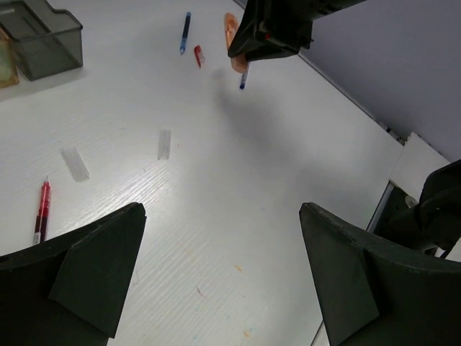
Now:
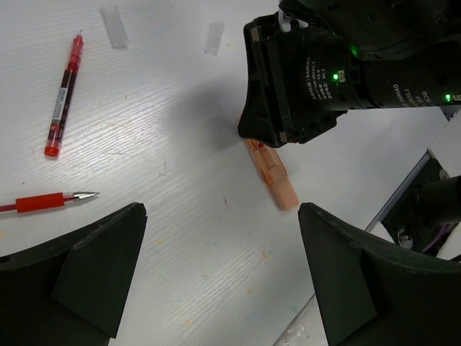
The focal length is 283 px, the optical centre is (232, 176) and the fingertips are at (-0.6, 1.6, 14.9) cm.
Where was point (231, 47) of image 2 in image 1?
[181, 146]
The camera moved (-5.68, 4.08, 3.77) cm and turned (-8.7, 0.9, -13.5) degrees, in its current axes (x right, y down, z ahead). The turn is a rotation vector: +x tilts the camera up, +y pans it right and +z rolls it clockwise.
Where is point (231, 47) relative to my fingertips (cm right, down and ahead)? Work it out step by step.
Same point in image 1: (181, 146)
Lens distortion: small
Corrected for the turn = (181, 146) rotated by (8.7, -0.9, 13.5) degrees = (189, 90)
Shift in y = 90 − 47 = 43 px
Pixels from centre = 90 − 176 = -86 px
Depth = (focal length × move down − pixels from centre × move ahead) / shift = (283 × 4.08 − (-86) × 3.77) / 43 = (1154.64 − (-324.22)) / 43 = 1478.86 / 43 = 34.4 cm
Right of the camera ≈ -0.1 cm
Down from the camera ≈ -15.9 cm
From the fingertips = (right, down, depth) − fingertips = (-0.1, -15.9, 34.4) − (-0.6, 1.6, 14.9) = (0.5, -17.5, 19.5) cm
Between the fingers? no
